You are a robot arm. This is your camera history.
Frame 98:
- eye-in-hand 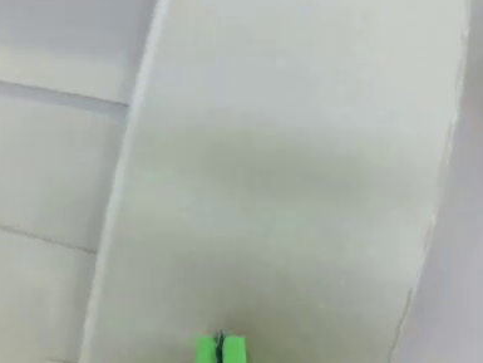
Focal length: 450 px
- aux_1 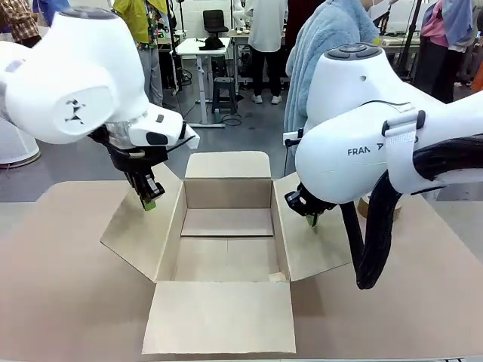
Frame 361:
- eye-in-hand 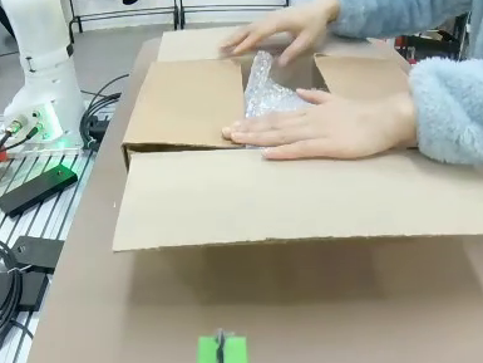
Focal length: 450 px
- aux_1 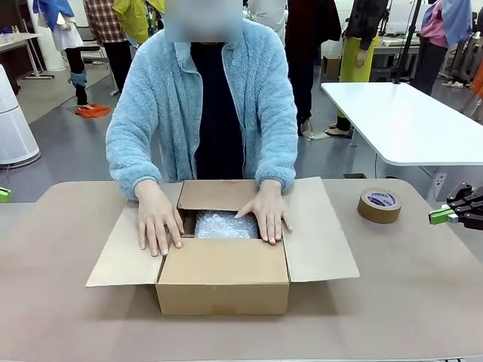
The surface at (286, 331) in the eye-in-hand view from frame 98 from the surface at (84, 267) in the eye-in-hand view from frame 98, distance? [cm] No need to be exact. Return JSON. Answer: {"answer_cm": 16}
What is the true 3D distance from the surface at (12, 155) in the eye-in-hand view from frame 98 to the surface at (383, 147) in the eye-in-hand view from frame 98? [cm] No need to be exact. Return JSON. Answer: {"answer_cm": 23}
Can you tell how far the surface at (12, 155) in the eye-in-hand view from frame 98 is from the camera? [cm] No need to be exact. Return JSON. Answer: {"answer_cm": 27}
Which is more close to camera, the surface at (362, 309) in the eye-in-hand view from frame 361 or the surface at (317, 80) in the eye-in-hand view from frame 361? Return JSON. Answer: {"answer": "surface at (362, 309) in the eye-in-hand view from frame 361"}
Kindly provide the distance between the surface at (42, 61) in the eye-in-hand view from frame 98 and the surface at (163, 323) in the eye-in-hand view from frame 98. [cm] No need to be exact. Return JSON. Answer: {"answer_cm": 20}
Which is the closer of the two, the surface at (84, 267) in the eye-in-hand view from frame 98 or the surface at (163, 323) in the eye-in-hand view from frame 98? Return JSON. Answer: {"answer": "surface at (163, 323) in the eye-in-hand view from frame 98"}
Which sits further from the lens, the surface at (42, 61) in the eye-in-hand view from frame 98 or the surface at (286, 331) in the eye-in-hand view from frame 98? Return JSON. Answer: {"answer": "surface at (42, 61) in the eye-in-hand view from frame 98"}
